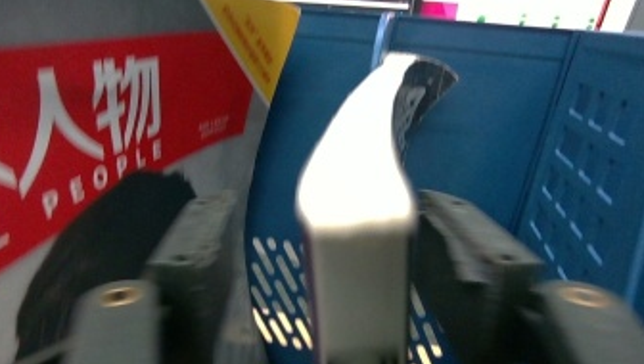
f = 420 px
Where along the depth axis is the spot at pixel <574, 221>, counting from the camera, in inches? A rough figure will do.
7 inches
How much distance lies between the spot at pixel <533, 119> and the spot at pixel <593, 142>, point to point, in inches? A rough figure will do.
2 inches
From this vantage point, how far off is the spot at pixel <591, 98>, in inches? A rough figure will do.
7 inches
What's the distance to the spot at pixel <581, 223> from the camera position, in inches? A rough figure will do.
6 inches
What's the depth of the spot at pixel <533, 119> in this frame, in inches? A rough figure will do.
8 inches
